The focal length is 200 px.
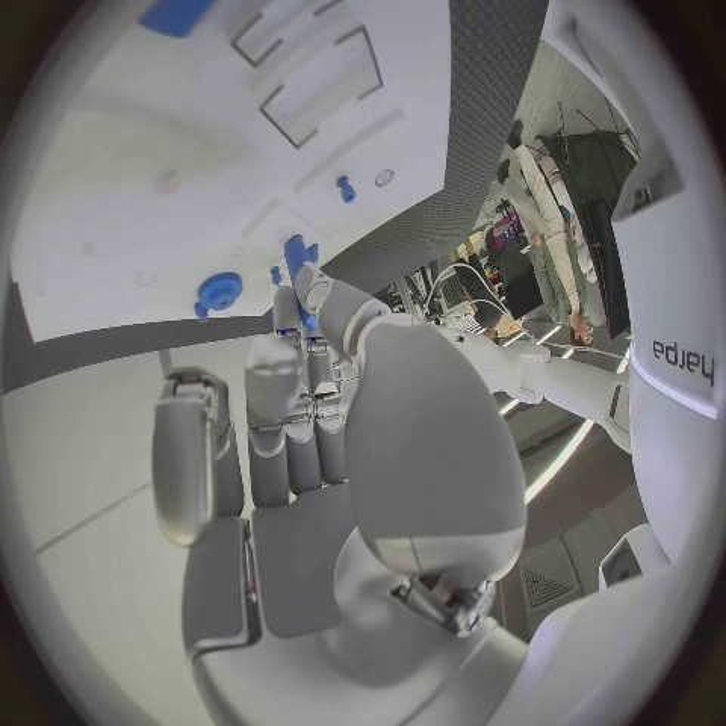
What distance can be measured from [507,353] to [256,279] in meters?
0.467

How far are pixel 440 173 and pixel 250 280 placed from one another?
289 mm

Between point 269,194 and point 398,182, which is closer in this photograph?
point 269,194

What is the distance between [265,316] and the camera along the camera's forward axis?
17.11 inches

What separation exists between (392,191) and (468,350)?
0.760 feet

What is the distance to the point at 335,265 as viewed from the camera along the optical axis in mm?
361

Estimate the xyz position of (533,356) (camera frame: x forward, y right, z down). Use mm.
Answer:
(342, 385, -10)

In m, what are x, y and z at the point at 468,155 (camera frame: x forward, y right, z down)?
(0.189, 0.147, -0.218)

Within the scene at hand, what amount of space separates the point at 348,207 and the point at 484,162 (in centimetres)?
21.7

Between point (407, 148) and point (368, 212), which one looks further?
point (368, 212)

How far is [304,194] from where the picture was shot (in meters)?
0.168

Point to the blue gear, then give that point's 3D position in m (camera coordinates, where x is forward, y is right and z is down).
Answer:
(220, 291), at (0.218, -0.171, -0.072)

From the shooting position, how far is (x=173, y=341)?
282 millimetres

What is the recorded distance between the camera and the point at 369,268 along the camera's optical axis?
1.488 ft

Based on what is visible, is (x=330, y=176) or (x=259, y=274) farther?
(x=259, y=274)

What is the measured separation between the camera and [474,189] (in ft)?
0.891

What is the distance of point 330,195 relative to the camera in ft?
0.603

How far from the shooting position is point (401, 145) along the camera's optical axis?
152 mm
